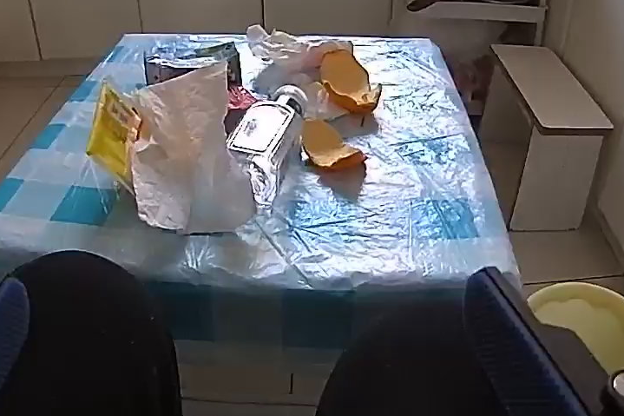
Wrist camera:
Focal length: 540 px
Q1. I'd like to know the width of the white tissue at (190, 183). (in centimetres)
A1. 8.4 cm

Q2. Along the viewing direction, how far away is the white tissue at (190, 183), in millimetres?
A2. 495 mm

